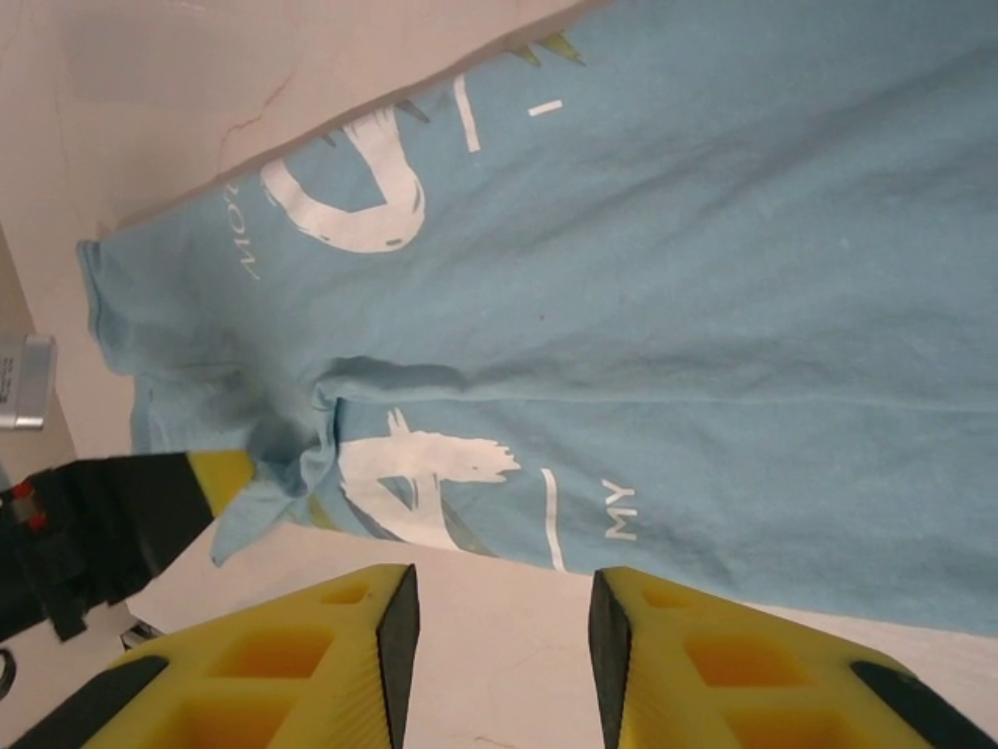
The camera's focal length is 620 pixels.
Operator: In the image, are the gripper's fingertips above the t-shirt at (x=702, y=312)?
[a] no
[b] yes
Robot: [a] no
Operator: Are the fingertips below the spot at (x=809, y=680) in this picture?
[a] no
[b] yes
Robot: [a] no
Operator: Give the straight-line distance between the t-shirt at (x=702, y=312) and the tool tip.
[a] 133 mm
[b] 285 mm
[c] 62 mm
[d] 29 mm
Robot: [a] 133 mm
